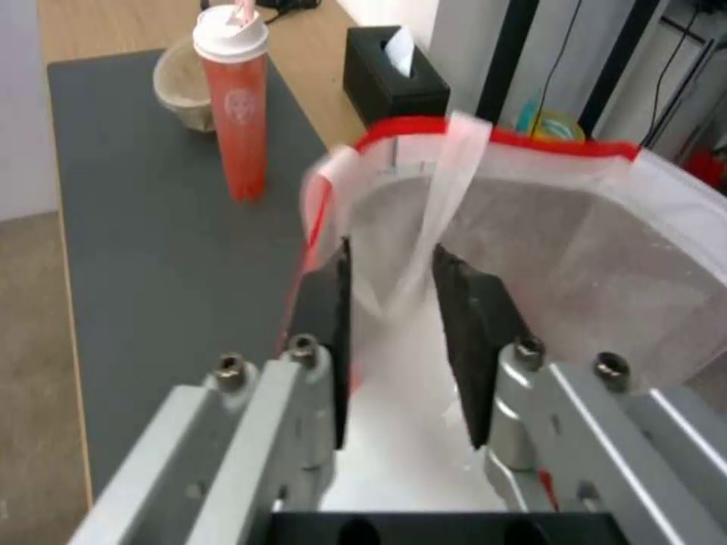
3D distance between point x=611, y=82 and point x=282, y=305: 113.7 cm.
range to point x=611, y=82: 108.7 cm.
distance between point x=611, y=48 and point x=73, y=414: 181.5 cm.
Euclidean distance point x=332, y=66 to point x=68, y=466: 110.3 cm.
